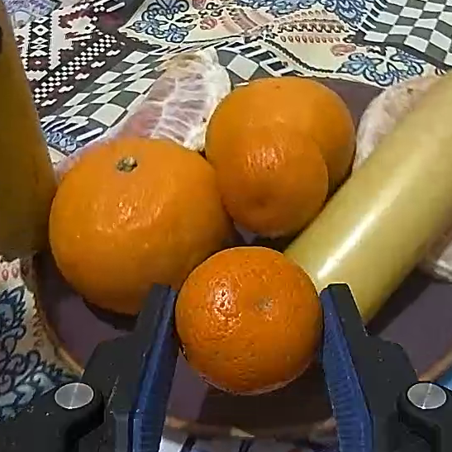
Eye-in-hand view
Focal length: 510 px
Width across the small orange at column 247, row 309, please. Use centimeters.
Approximately 3.1 centimeters

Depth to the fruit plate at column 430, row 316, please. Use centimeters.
Approximately 16.0 centimeters

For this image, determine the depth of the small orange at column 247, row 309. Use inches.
Approximately 4.0 inches

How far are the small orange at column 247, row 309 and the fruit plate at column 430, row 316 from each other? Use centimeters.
Approximately 8.7 centimeters

